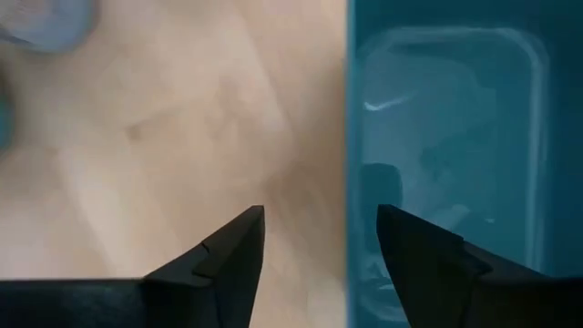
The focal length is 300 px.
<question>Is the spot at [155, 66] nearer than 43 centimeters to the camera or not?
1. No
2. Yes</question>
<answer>2.</answer>
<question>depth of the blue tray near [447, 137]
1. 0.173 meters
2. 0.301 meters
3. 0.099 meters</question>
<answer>1.</answer>
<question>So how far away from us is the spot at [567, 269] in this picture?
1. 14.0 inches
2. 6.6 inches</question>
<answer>2.</answer>
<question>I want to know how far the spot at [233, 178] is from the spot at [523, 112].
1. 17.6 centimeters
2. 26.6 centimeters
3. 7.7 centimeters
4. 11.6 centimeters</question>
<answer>1.</answer>
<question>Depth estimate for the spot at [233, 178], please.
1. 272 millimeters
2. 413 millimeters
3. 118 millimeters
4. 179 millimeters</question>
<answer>4.</answer>
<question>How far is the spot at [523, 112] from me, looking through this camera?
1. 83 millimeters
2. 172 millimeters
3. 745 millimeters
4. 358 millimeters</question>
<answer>2.</answer>
